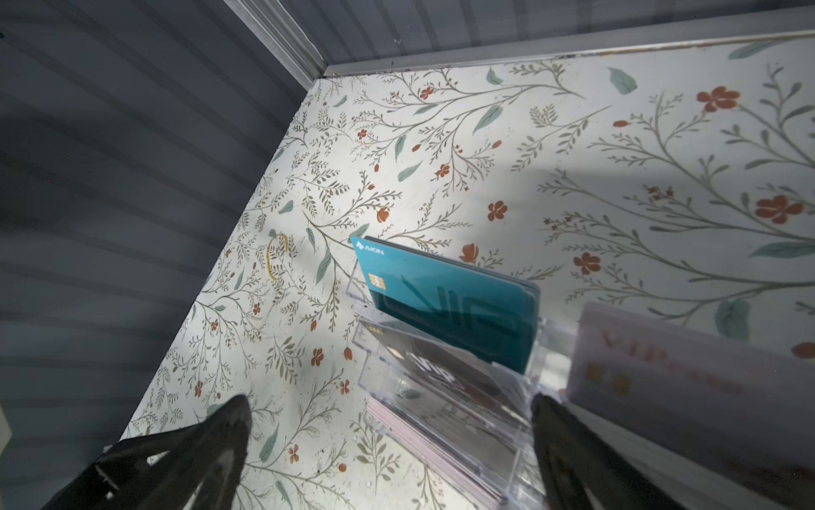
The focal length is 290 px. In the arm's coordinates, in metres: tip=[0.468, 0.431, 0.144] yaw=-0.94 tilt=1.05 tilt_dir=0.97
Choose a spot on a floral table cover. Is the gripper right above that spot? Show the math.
Floral table cover: pixel (612, 177)
Spot straight below the gripper: (488, 411)
Error right in the picture ≈ 0.111 m
Error up in the picture ≈ 0.133 m
Picture right, in the arm's axes = (cos(yaw), sin(yaw)) = (cos(-0.94), sin(-0.94)) = (0.590, -0.808)
Picture up, in the arm's axes = (-sin(yaw), cos(yaw)) = (0.808, 0.590)
Move = error right × picture right + error up × picture up = 0.111 × (0.590, -0.808) + 0.133 × (0.808, 0.590) = (0.173, -0.011) m
Target = tip + move = (0.468, 0.431) + (0.173, -0.011) = (0.641, 0.420) m
Distance to move = √(0.173² + (-0.011)²) = 0.173 m
Lined up (within 0.02 m)? 0.173 ≥ 0.02, so no
